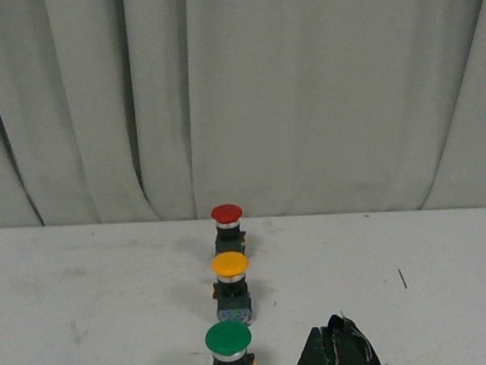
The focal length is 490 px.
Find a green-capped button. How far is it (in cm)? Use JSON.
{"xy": [227, 338], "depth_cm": 40.7}
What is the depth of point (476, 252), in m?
0.632
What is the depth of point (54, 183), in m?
0.671
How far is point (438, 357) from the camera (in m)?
0.482
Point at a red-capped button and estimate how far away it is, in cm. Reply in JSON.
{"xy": [224, 214], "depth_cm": 58.3}
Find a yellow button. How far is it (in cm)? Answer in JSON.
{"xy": [230, 265], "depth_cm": 49.0}
